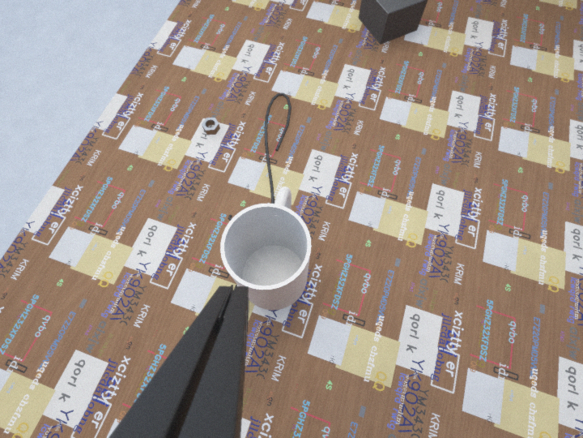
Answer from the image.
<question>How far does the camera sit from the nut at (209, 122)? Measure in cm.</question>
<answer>I'd say 44.8 cm.</answer>
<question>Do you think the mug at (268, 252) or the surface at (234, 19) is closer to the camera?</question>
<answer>The mug at (268, 252) is nearer.</answer>
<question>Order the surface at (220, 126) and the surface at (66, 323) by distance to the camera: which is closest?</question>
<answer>The closer one is the surface at (66, 323).</answer>
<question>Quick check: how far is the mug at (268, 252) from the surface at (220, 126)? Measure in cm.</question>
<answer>I'd say 18.5 cm.</answer>
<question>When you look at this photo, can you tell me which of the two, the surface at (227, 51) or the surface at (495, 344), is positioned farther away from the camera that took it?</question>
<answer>Farther: the surface at (227, 51)</answer>
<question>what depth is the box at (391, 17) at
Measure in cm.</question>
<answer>Depth: 46.8 cm.</answer>
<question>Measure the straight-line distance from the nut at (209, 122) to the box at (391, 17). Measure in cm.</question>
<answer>Close to 28.5 cm.</answer>
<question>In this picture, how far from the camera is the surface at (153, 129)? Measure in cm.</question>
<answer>Estimated at 45.1 cm.</answer>
